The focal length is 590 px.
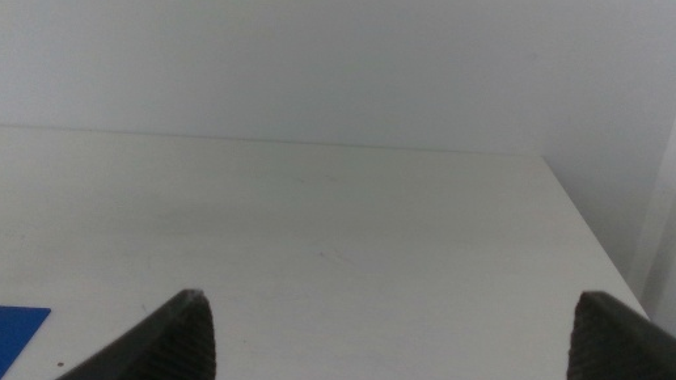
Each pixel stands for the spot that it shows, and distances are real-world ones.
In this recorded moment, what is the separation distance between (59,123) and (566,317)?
56.0 cm

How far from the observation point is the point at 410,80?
0.634 metres

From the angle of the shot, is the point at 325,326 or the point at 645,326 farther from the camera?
the point at 325,326

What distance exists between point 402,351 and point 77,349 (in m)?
0.194

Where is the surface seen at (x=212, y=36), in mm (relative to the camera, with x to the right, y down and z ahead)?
(-131, -161, 621)

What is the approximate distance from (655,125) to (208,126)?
498 millimetres

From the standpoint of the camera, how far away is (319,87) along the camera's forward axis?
64.0cm

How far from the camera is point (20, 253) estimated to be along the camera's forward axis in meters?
0.447

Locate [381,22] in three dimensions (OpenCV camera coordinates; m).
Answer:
(0.045, -0.173, 0.608)

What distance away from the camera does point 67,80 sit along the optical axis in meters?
0.648

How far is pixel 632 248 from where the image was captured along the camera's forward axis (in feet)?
2.356

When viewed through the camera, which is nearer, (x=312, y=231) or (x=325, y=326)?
(x=325, y=326)

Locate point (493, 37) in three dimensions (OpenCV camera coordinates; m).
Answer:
(0.162, -0.160, 0.612)

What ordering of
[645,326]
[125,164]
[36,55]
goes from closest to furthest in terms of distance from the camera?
[645,326] → [125,164] → [36,55]

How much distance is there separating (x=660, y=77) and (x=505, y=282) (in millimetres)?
346

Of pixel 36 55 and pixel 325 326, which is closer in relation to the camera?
pixel 325 326

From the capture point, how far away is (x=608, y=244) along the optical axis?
716 mm

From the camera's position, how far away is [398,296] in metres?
0.419

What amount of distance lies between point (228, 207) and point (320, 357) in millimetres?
204

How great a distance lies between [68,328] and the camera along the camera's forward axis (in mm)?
376

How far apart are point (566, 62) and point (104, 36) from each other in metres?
0.488

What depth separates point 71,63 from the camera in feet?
2.098

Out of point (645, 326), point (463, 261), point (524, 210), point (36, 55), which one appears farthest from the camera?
point (36, 55)
